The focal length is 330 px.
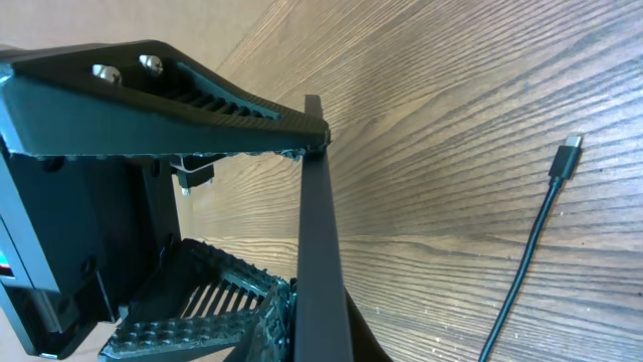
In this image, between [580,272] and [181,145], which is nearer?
[181,145]

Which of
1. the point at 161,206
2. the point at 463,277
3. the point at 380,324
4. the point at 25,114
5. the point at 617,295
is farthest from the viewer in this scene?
the point at 380,324

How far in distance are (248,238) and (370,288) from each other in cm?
29.1

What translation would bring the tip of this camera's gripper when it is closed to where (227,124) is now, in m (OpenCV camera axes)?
(-0.024, -0.050, -0.008)

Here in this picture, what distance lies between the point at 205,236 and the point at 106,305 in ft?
2.148

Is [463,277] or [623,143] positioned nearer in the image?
[623,143]

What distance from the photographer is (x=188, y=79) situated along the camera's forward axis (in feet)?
0.368

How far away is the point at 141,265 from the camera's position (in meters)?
0.148

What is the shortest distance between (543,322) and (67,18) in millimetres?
775

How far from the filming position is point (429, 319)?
0.275m

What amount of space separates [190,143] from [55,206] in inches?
1.88

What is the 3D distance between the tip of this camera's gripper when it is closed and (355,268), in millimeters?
266

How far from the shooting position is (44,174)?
89mm

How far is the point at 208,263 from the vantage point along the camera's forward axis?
159 millimetres

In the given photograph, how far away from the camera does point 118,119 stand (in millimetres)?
77

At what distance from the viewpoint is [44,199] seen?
9.0 centimetres

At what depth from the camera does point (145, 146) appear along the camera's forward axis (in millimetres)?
81

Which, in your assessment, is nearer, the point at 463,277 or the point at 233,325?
the point at 233,325

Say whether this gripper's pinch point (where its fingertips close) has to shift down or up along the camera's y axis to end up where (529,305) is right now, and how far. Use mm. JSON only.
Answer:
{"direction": "down", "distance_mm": 49}

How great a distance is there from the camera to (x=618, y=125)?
0.184 m

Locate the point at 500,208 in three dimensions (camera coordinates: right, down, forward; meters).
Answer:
(0.131, 0.021, 0.233)

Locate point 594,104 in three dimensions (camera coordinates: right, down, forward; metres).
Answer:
(0.165, -0.045, 0.193)

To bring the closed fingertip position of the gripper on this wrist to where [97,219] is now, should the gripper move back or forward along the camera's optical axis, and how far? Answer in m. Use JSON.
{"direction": "forward", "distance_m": 0.021}

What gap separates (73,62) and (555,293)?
0.265 metres

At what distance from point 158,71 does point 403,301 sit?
10.81 inches

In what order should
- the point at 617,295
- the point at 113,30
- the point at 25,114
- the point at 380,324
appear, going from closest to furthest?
the point at 25,114 < the point at 617,295 < the point at 380,324 < the point at 113,30

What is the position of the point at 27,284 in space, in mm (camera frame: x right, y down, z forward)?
(-89, 32, 99)
